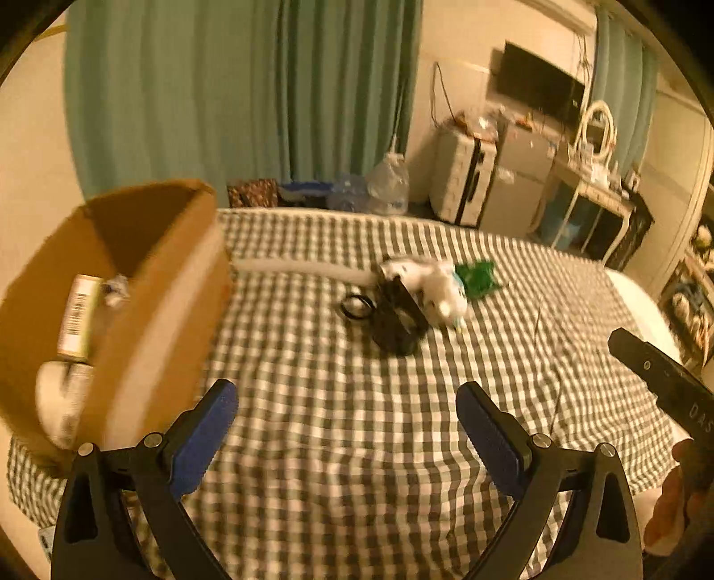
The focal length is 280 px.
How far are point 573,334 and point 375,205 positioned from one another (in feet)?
4.204

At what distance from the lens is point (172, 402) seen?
173mm

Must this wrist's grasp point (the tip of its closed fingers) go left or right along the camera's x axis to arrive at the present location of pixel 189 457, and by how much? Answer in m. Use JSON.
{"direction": "left", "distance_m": 0.047}

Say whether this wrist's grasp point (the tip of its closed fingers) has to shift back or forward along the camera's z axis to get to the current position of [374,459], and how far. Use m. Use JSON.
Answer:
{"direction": "forward", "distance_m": 0.066}

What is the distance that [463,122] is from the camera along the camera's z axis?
123.1 centimetres

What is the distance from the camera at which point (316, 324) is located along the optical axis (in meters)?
0.289

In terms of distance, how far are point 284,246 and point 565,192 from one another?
1.929 meters

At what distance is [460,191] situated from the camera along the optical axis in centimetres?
140.1

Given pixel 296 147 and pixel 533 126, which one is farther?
pixel 296 147

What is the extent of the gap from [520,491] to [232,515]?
0.204 meters

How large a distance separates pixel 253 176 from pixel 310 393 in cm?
160.6

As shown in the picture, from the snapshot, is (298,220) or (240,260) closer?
(240,260)

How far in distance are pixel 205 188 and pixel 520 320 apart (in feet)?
1.285

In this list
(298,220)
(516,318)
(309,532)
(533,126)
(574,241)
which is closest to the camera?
(309,532)

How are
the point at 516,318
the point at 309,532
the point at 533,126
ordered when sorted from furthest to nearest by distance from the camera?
the point at 533,126 > the point at 516,318 > the point at 309,532

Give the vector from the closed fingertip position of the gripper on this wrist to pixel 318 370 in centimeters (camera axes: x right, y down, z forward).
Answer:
(-2.7, 2.9, 12.1)

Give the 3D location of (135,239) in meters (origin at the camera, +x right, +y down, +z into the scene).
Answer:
(-0.260, -0.078, 0.255)

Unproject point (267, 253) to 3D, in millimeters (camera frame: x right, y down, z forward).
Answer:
(-110, -67, 361)

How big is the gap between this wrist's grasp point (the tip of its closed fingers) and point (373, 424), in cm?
11.5

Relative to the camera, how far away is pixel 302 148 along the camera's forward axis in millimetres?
1694

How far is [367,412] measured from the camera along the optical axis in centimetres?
22.6

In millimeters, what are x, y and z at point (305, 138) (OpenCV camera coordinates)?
(-297, -1143, 1648)

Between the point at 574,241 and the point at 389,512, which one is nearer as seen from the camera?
the point at 389,512

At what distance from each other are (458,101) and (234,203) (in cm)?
153.0

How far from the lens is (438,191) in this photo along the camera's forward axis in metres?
1.549

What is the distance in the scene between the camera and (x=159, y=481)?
4.6cm

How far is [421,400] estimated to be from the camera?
0.237m
